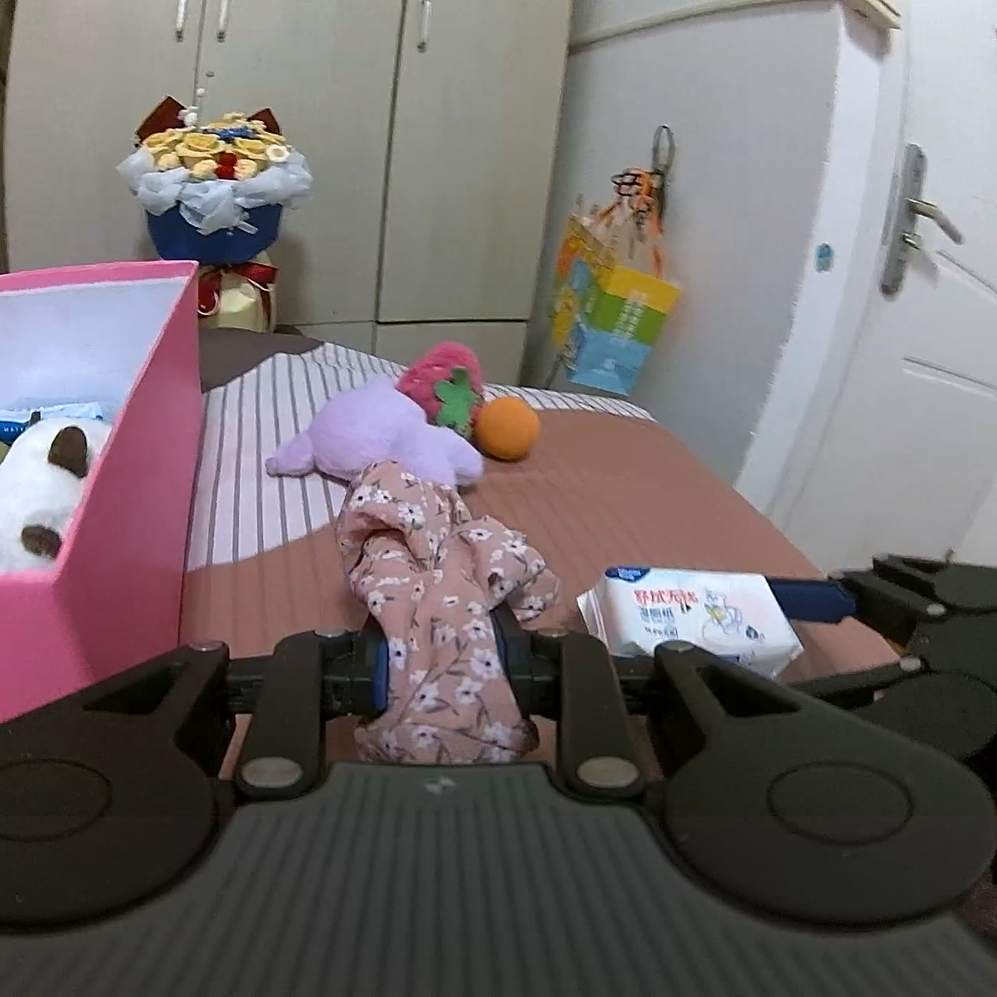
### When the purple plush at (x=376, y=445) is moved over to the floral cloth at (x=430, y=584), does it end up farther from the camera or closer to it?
closer

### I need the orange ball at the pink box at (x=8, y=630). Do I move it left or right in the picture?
left

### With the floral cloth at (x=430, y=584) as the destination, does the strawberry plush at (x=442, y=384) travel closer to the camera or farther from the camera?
closer

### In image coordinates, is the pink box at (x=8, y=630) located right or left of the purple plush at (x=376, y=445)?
left

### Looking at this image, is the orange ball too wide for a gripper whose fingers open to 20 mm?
yep

